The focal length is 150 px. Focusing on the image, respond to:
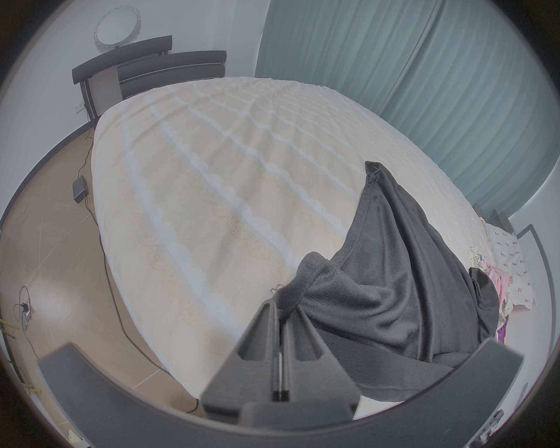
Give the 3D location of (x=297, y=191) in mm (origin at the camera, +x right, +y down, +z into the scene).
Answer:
(24, -42, 191)

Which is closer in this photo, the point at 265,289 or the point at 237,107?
the point at 265,289

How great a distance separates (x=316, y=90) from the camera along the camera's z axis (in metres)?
0.709

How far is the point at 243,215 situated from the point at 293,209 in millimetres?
58

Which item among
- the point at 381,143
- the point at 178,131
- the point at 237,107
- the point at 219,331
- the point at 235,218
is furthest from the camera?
the point at 381,143

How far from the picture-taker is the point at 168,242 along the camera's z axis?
0.399 ft

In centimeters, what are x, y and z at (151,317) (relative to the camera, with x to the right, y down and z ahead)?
(-10.4, 7.7, 8.8)

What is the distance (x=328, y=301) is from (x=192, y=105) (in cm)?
45.6

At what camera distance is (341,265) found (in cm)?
14.0

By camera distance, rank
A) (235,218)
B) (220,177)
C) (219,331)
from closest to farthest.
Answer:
(219,331) < (235,218) < (220,177)

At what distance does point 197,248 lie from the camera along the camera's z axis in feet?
0.413

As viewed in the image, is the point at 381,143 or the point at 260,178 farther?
the point at 381,143

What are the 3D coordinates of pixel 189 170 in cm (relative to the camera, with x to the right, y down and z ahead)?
(-11.4, -6.8, 17.0)

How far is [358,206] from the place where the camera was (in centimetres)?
20.3

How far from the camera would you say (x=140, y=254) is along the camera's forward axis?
0.359 feet

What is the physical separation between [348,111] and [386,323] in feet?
2.576

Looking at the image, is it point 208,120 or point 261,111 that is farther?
point 261,111

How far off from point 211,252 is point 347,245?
0.467 ft

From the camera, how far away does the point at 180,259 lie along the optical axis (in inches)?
4.63

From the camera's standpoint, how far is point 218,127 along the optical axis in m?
0.234

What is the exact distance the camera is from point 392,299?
125 millimetres

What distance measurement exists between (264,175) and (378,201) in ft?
0.605

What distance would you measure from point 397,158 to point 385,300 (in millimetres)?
488
